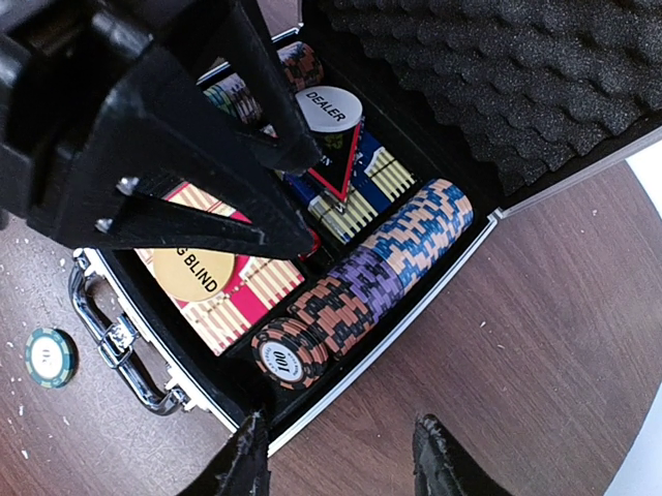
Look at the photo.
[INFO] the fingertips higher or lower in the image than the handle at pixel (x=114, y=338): lower
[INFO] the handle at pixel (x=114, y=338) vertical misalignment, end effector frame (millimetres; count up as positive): -27
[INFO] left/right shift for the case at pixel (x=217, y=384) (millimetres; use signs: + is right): -61
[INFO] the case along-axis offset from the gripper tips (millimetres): 56
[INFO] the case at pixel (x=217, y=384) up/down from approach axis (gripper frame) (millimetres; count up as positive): -41
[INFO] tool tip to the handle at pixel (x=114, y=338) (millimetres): 145
